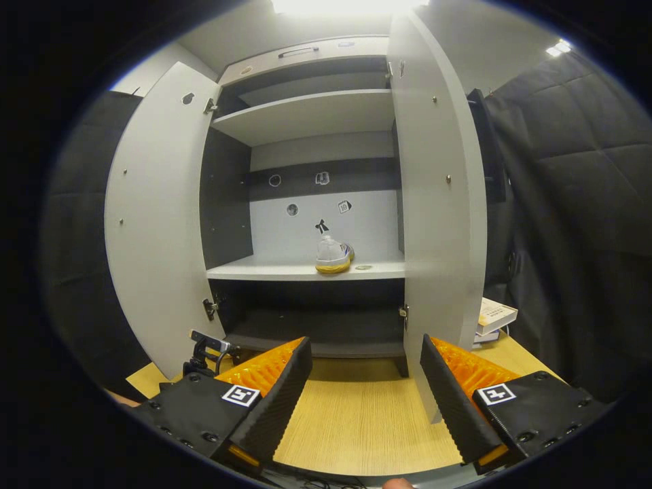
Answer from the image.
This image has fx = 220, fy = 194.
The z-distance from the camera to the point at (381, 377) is 16.5 inches.
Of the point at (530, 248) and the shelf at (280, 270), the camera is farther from the point at (530, 248).
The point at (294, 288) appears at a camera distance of 28.1 inches.
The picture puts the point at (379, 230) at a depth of 25.5 inches.
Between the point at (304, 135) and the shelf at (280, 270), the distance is 19.3 inches.
